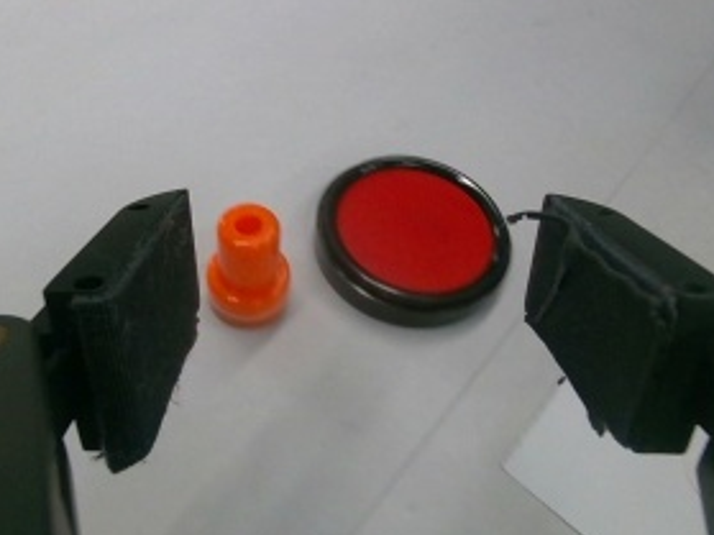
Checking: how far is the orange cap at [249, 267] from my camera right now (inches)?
6.4
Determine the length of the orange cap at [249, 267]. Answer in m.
0.036
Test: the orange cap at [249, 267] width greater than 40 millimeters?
No
